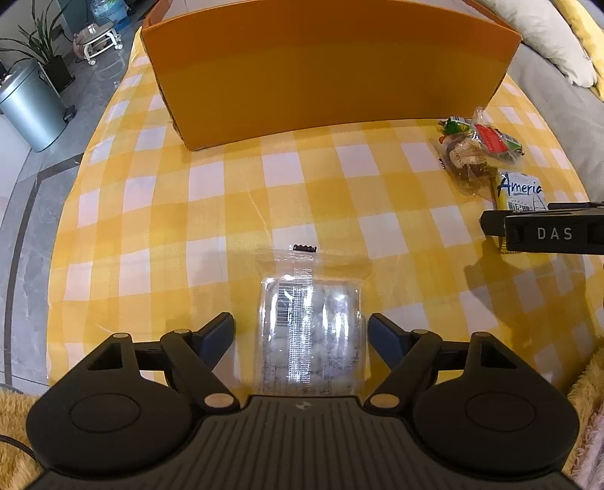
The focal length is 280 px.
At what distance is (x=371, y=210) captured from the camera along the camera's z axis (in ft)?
0.624

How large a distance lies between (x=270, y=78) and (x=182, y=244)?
12.8 cm

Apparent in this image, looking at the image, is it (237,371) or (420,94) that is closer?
(237,371)

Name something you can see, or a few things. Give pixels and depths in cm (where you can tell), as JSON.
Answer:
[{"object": "potted plant", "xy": [42, 42]}, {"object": "metal bin", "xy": [30, 106]}, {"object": "clear snack packet", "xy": [310, 332]}, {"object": "yellow checked tablecloth", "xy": [189, 211], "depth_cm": 18.7}]

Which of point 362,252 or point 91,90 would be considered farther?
point 91,90

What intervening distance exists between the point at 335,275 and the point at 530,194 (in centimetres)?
19.3

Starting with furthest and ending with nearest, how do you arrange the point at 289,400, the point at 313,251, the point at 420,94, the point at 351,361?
1. the point at 420,94
2. the point at 313,251
3. the point at 351,361
4. the point at 289,400

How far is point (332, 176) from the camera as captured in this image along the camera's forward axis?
200mm

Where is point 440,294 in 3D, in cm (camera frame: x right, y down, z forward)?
(9.0, 2.7, 16.8)

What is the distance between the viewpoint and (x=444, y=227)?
187 mm

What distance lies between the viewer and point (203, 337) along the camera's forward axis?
4.36 inches

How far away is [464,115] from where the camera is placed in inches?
9.12

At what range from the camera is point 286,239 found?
0.181m

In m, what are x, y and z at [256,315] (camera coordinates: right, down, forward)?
(-0.028, 0.037, 0.162)

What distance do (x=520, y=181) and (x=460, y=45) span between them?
126 millimetres

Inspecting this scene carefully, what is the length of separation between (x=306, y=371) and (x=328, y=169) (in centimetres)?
14.0

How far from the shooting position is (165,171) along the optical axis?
7.89 inches

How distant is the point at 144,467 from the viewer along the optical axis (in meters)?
0.035
